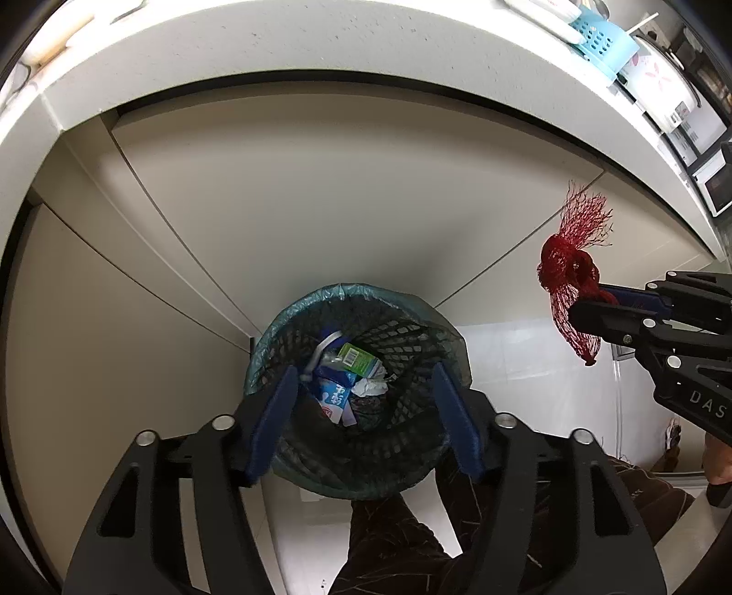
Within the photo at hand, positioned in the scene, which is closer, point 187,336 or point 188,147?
point 188,147

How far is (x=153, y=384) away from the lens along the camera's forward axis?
0.730 ft

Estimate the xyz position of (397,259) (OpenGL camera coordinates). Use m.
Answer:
(0.040, 0.049, -0.333)

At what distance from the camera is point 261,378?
0.325 meters

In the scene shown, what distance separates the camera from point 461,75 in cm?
9.3

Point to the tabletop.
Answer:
(320, 46)

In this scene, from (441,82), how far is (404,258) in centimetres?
23.8

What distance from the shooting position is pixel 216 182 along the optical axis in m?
0.172

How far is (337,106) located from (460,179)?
114 millimetres

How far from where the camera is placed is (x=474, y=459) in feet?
0.215

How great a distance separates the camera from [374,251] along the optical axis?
12.10 inches

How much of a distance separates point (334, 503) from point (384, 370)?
481 millimetres

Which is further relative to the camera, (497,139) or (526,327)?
(526,327)

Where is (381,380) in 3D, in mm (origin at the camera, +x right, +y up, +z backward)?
(35, -159, -547)

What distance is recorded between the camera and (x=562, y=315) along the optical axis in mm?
122

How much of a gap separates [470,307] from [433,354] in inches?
10.31

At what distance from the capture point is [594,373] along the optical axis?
3.174 feet

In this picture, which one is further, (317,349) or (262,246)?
(317,349)
